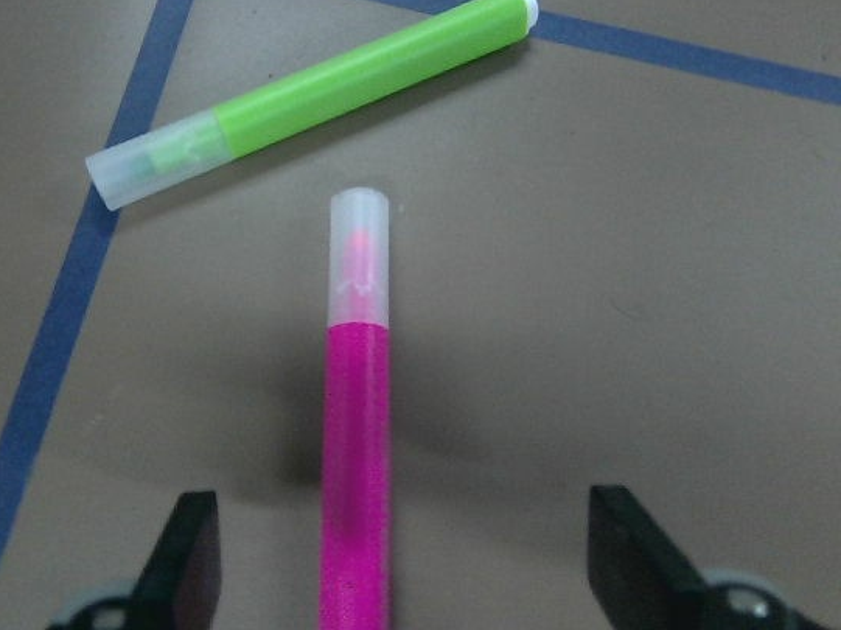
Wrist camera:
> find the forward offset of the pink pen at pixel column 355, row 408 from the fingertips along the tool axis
approx. 0.5 in
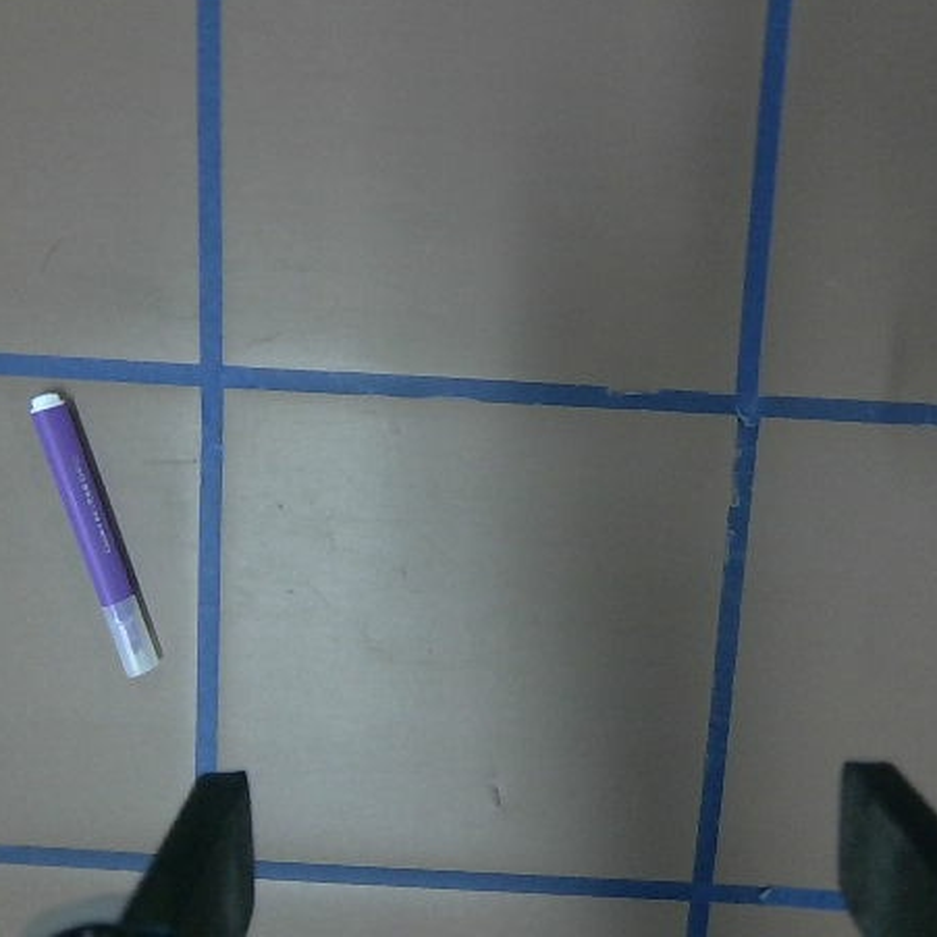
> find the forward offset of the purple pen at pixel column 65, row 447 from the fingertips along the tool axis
approx. 10.6 in
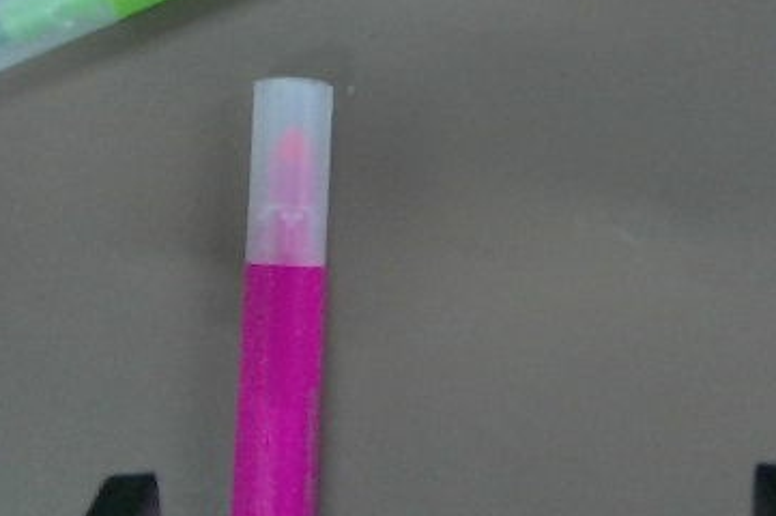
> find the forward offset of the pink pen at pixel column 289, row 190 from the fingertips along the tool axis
approx. 1.3 in
